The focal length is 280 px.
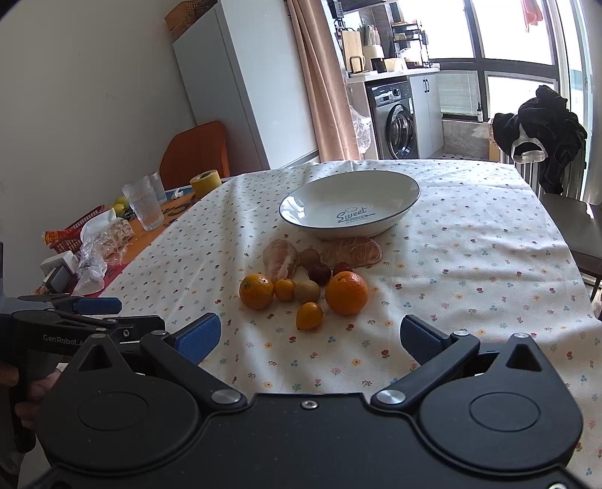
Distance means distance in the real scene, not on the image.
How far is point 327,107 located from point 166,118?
34.05 inches

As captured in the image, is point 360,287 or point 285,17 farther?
point 285,17

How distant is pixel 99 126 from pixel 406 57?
2.629 m

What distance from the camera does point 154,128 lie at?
123.3 cm

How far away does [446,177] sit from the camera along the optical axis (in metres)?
0.469

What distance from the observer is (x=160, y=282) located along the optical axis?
39.9cm

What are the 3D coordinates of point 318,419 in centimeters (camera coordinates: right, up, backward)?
(0.2, -3.5, -5.0)

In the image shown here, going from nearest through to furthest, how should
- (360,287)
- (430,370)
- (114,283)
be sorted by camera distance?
(430,370) → (360,287) → (114,283)

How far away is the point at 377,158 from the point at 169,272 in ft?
5.218

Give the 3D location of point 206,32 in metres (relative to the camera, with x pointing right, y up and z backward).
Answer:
(-0.461, 0.968, -0.917)

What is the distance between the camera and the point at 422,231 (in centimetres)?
35.3

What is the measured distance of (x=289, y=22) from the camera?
40.41 inches

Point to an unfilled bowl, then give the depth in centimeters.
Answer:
[350,203], 45.0 centimeters

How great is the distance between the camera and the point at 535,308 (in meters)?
0.204

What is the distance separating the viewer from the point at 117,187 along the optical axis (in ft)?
3.827

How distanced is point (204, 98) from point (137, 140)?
414 millimetres

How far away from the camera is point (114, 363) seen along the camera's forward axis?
60mm

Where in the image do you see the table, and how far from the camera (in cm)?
[470, 263], 28.0 cm

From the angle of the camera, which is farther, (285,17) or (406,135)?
(406,135)
